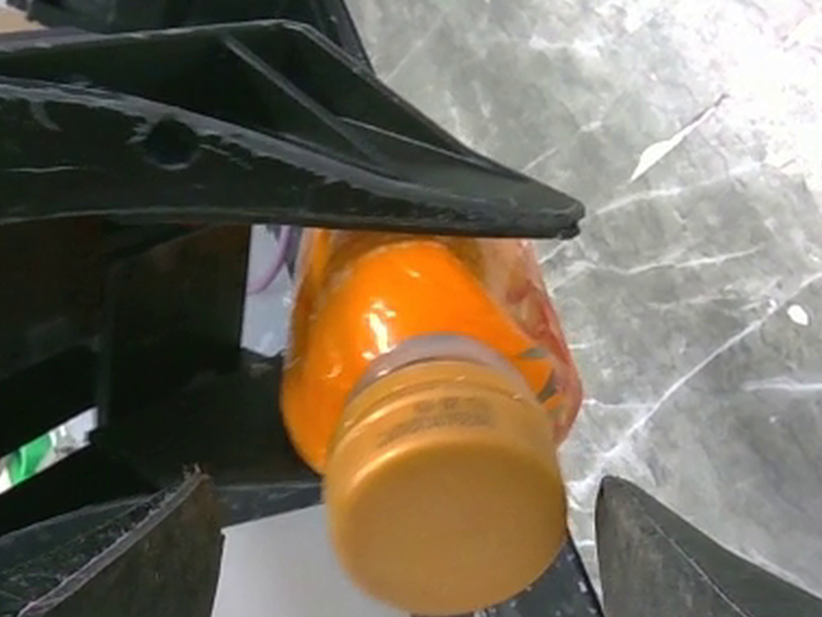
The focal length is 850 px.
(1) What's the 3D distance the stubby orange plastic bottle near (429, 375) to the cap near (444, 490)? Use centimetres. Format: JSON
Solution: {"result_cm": 1.9}
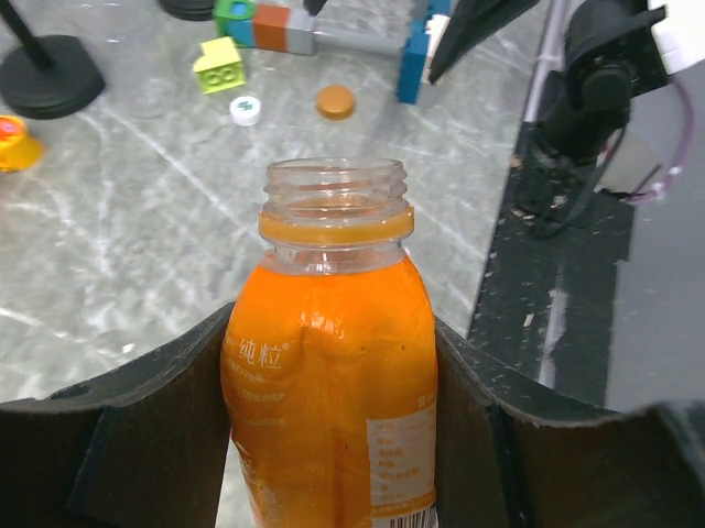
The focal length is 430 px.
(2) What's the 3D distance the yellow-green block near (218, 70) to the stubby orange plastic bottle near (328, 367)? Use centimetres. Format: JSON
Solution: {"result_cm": 43.7}
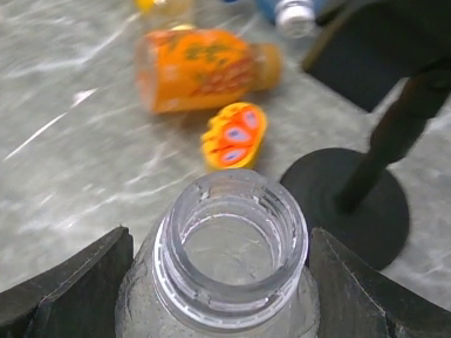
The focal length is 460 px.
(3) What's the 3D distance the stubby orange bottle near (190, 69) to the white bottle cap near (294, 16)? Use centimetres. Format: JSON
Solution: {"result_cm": 12.2}
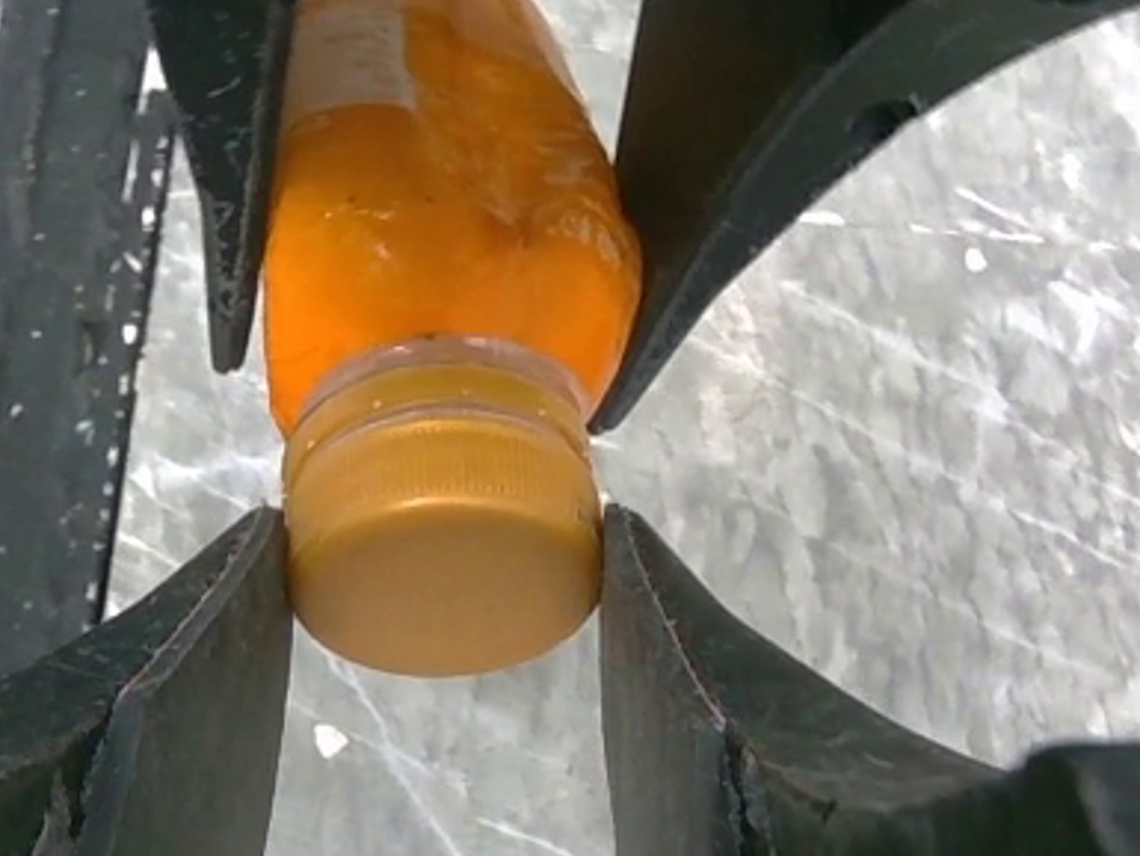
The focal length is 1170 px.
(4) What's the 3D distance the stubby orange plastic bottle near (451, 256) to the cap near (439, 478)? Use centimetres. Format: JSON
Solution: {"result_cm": 3.3}
